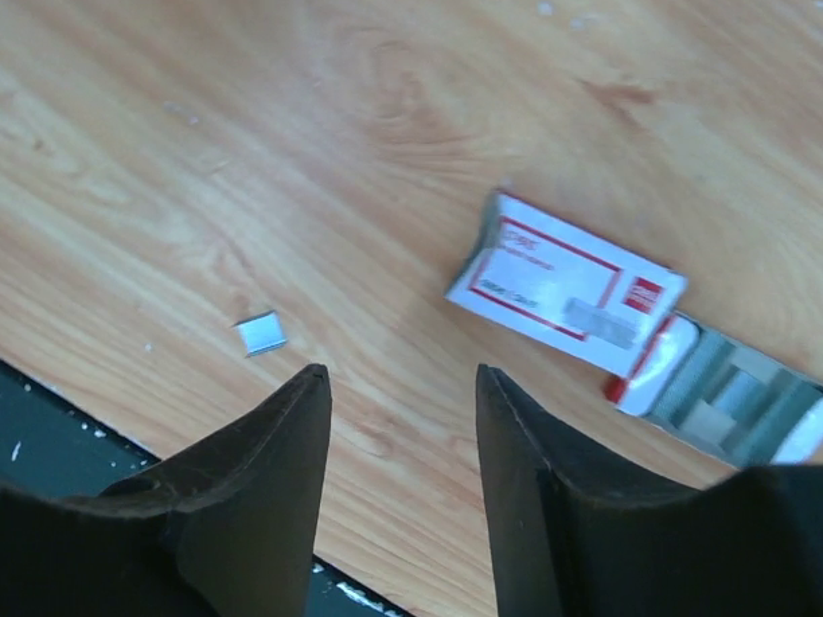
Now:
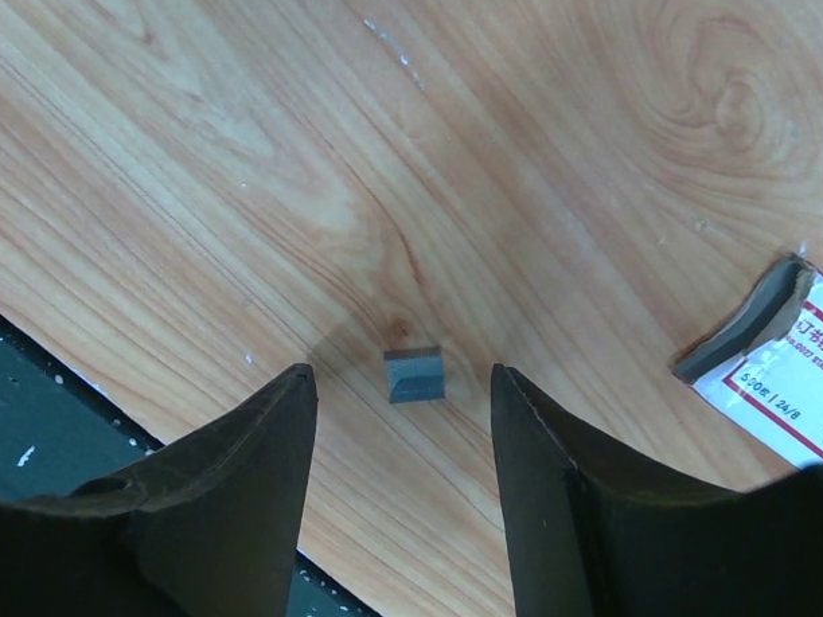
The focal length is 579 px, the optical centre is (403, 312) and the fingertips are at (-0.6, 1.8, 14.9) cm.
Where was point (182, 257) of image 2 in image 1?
[89, 283]
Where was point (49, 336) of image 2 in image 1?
[16, 357]
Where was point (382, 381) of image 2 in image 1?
[239, 344]
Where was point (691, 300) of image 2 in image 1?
[440, 237]
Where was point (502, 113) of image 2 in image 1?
[266, 140]
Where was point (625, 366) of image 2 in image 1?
[410, 298]
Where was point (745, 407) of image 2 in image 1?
[495, 307]
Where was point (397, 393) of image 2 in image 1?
[252, 350]
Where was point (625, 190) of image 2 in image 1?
[364, 170]
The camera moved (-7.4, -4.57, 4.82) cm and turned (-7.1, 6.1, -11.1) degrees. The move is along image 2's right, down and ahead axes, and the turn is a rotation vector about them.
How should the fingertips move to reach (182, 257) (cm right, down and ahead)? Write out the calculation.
Same point in image 1: (89, 283)
Lens distortion: small
With the camera's turn undone = (89, 283) rotated by (7.1, -6.1, 11.1) degrees = (16, 134)
Disparity in x = 16 − 182 = -166 px
Pixels from centre = 16 − 403 = -387 px
Depth = (focal length × move right − pixels from centre × move ahead) / disparity = (579 × (-7.4) − (-387) × 4.82) / (-166) = (-4284.6 − (-1865.34)) / (-166) = -2419.26 / (-166) = 14.6 cm
Right of the camera = (x − centre x) × depth / focal length = (182 − 403) × 14.6 / 579 = -5.6 cm
Down from the camera = (y − centre y) × depth / focal length = (257 − 312) × 14.6 / 579 = -1.4 cm
Offset = (right, down, depth) − fingertips = (-5.6, -1.4, 14.6) − (-0.6, 1.8, 14.9) = (-5.0, -3.2, -0.3) cm
Would the fingertips close on that exact spot? no
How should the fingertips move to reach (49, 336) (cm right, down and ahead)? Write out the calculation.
Same point in image 1: (16, 357)
Lens distortion: small
With the camera's turn undone = (16, 357) rotated by (7.1, -6.1, 11.1) degrees = (-77, 198)
Disparity in y = 198 − 336 = -138 px
Pixels from centre = 198 − 312 = -114 px
Depth = (focal length × move down − pixels from centre × move ahead) / disparity = (579 × (-4.57) − (-114) × 4.82) / (-138) = (-2646.03 − (-549.48)) / (-138) = -2096.55 / (-138) = 15.2 cm
Right of the camera = (x − centre x) × depth / focal length = (49 − 403) × 15.2 / 579 = -9.3 cm
Down from the camera = (y − centre y) × depth / focal length = (336 − 312) × 15.2 / 579 = 0.6 cm
Offset = (right, down, depth) − fingertips = (-9.3, 0.6, 15.2) − (-0.6, 1.8, 14.9) = (-8.7, -1.2, 0.3) cm
Would the fingertips close on that exact spot? no
